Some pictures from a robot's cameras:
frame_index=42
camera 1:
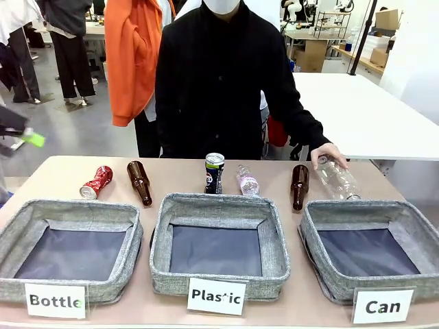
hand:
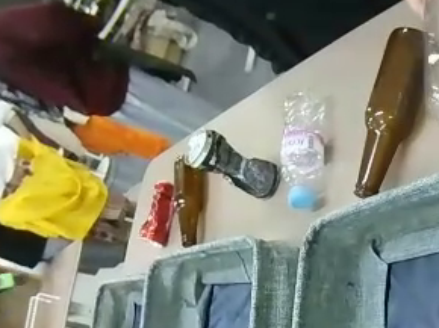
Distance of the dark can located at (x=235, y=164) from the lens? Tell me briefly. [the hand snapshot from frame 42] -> 30.0 inches, roughly.
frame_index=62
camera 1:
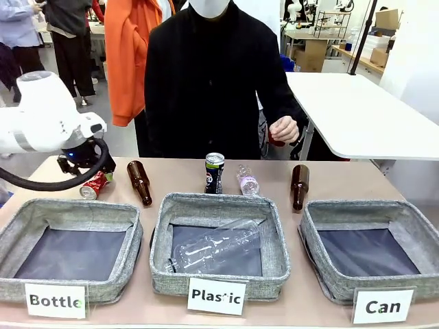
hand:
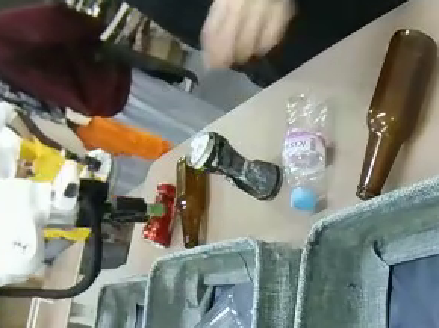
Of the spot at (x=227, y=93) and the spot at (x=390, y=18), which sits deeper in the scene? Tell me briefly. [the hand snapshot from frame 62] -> The spot at (x=227, y=93), it's more distant.
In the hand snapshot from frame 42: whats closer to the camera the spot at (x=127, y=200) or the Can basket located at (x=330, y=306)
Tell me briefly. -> The nearer one is the Can basket located at (x=330, y=306).
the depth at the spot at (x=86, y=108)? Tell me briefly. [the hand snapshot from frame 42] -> 93.1 inches or so.
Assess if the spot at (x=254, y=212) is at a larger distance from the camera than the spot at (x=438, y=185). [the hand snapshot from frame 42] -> yes
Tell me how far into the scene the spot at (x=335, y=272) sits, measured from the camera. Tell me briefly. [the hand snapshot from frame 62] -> I'd say 21.0 inches.
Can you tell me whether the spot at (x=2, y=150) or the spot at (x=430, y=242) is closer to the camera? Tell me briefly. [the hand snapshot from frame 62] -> The spot at (x=430, y=242), it seems.
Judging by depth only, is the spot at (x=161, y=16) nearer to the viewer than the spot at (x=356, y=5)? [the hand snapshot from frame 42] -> no
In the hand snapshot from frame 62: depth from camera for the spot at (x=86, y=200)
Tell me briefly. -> The spot at (x=86, y=200) sits about 38.7 inches away.
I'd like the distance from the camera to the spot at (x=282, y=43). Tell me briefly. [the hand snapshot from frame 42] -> Depth: 34.6 inches.
